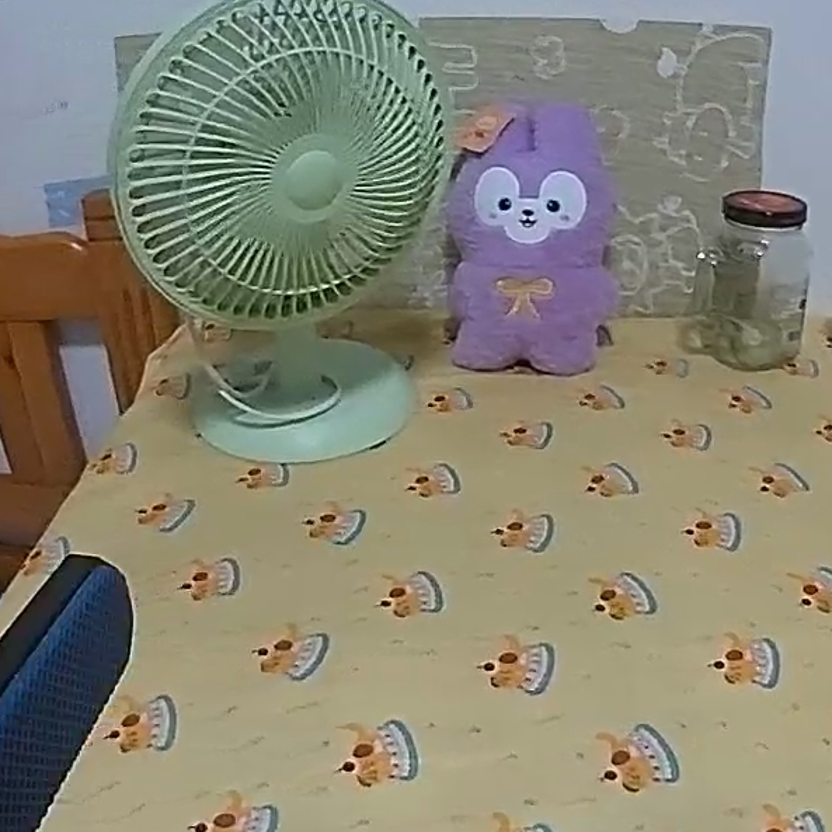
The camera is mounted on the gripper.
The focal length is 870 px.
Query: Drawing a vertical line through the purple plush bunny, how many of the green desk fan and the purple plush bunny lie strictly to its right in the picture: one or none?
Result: None
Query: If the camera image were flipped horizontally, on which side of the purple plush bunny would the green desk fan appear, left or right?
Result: Right
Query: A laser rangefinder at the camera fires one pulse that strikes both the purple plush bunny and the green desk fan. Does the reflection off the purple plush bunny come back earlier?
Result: No
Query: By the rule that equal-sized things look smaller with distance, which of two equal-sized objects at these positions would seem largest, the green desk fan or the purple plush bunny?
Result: The green desk fan
